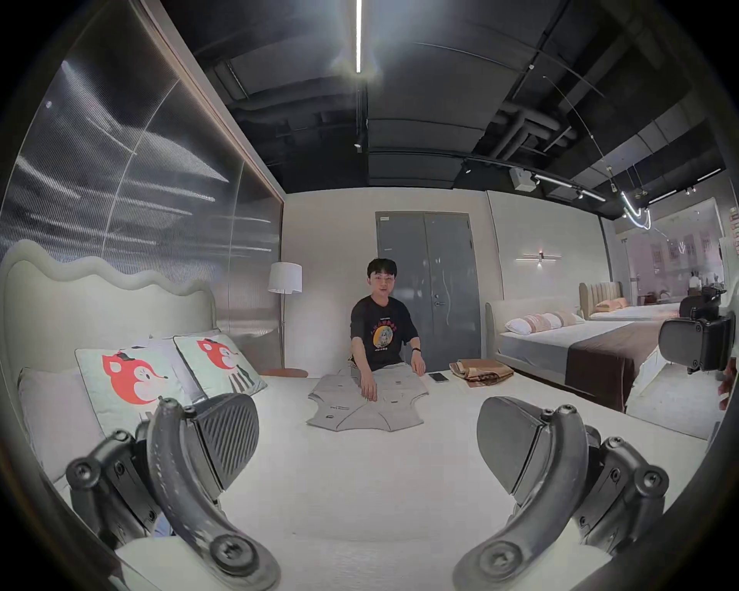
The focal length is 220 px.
The real-world distance between the surface at <237, 338> and the surface at <433, 320> is approximately 2.40 meters.
Of the surface at <453, 464> and the surface at <229, 270>, nearest the camera position is the surface at <453, 464>.
Between the surface at <561, 261> and the surface at <237, 338>, the one closer to the camera is the surface at <237, 338>.
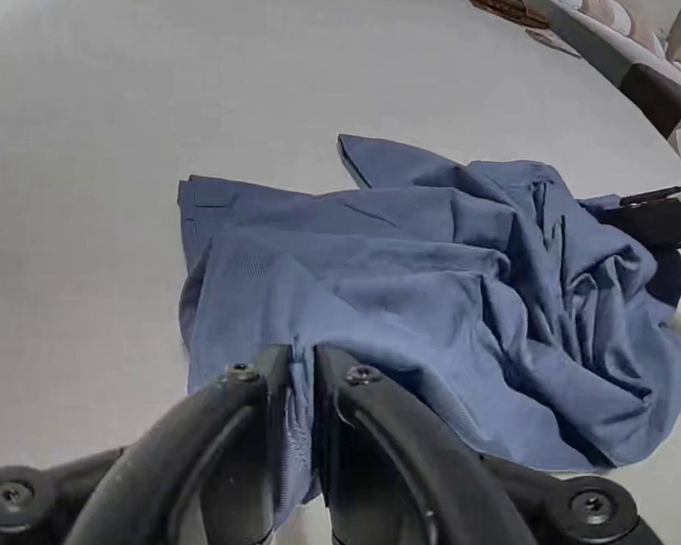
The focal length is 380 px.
The real-world distance between the surface at <459, 127> and the surface at <73, 123> is approximately 0.38 meters.
Of the surface at <159, 208> and the surface at <84, 102>, nearest the camera position is the surface at <159, 208>.
Between the surface at <458, 103> and the surface at <50, 82>, the one closer to the camera is the surface at <50, 82>.
